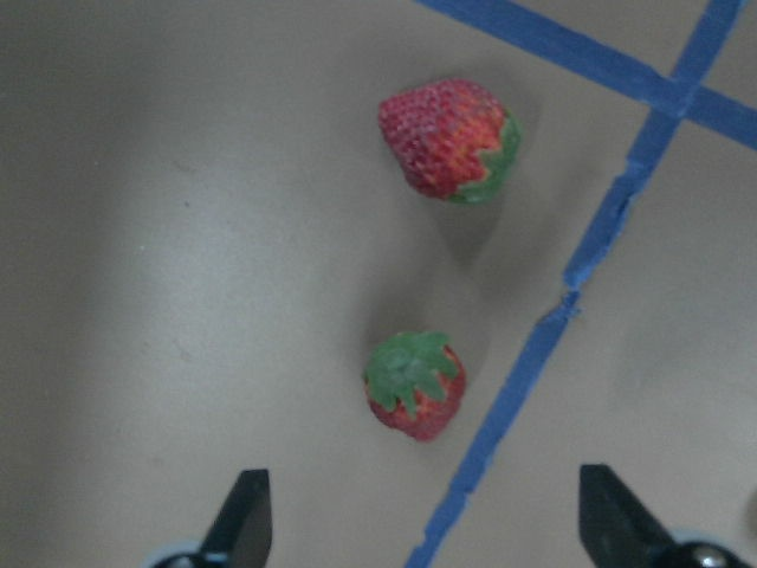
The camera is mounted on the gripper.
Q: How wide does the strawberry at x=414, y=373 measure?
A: Approximately 3.1cm
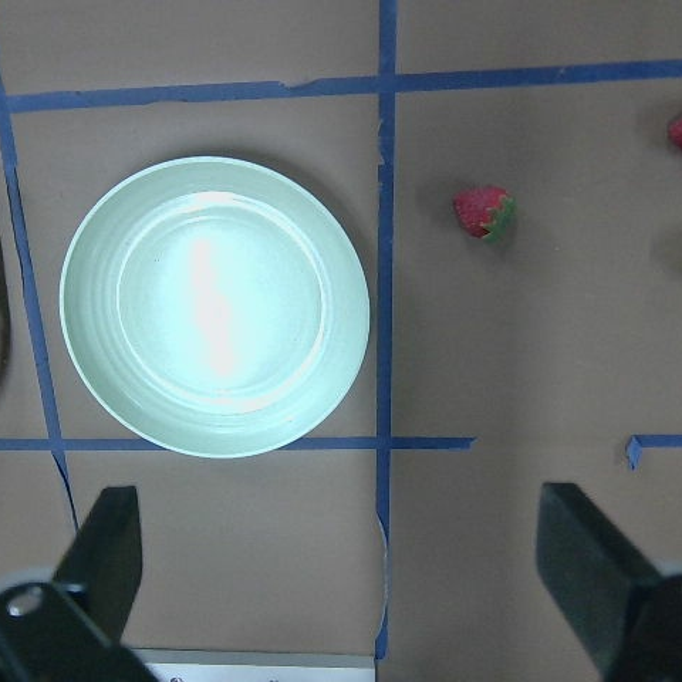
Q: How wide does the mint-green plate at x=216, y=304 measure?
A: Approximately 19.5cm
